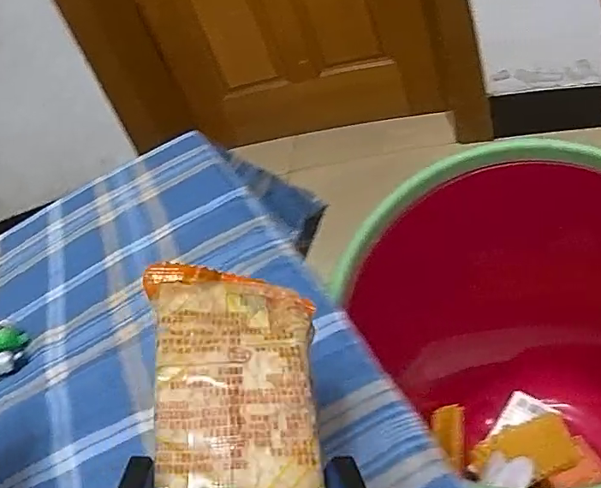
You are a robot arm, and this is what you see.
Between the spot at pixel (371, 366) and the spot at pixel (324, 43), the more distant from the lens is the spot at pixel (324, 43).
The spot at pixel (371, 366) lies at a distance from the spot at pixel (511, 150) of about 19.0 centimeters.
Of the two, the spot at pixel (535, 292) and the spot at pixel (511, 150), the farther is the spot at pixel (535, 292).
Relative to the camera, the spot at pixel (169, 89) sits at a depth of 152.8 centimeters.
As the crow flies, the spot at pixel (535, 292) to the spot at pixel (169, 89) is 138.2 centimeters.
The spot at pixel (333, 432) sits 19.1 centimeters from the camera.
In camera coordinates, the spot at pixel (65, 447) has a depth of 21.9 centimeters.
